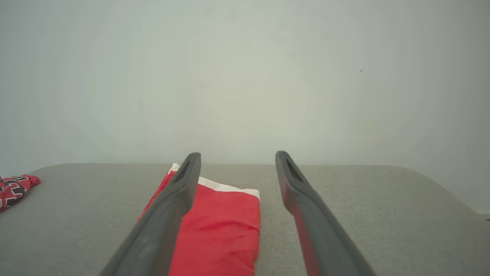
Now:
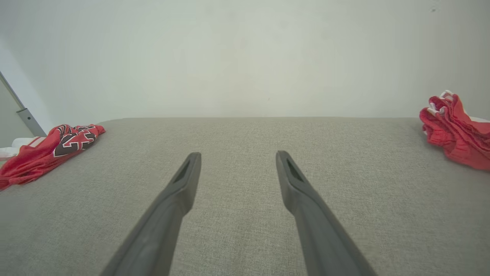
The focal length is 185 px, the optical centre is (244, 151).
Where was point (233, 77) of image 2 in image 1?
[188, 123]
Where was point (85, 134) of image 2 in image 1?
[13, 188]
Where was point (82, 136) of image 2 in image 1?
[9, 191]
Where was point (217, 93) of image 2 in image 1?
[172, 138]
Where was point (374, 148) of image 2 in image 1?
hidden
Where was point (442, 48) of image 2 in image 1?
[371, 101]
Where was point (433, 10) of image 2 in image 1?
[360, 71]
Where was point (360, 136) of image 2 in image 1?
hidden
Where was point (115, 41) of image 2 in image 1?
[66, 84]
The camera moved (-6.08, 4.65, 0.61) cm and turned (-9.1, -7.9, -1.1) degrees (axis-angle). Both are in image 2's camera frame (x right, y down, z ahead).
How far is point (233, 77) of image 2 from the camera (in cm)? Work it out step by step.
Match in image 1: (188, 123)
Lens distortion: small
Corrected for the turn = (188, 123) rotated by (9.1, 7.9, 1.1) degrees = (214, 92)
Shift in x = 214 − 233 = -19 px
Pixels from centre = 214 − 244 = -30 px
Depth = (focal length × move right − pixels from centre × move ahead) ÷ shift = (185 × (-6.08) − (-30) × 0.61) ÷ (-19) = (-1124.8 − (-18.3)) ÷ (-19) = -1106.5 ÷ (-19) = 58.2 cm
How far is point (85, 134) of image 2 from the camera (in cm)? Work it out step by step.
Match in image 1: (13, 188)
Lens distortion: too large to triangulate
Estimated depth ≈ 41.4 cm
